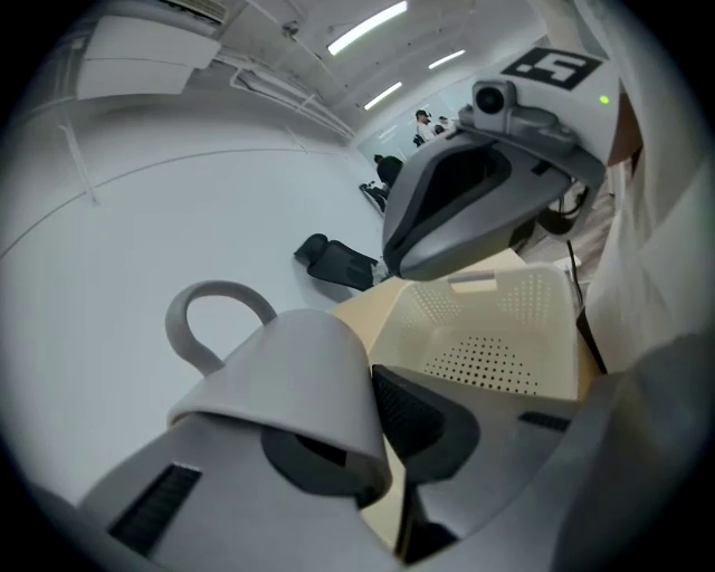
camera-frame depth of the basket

235 millimetres

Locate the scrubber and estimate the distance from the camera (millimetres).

I can't tell, because I don't see any scrubber.

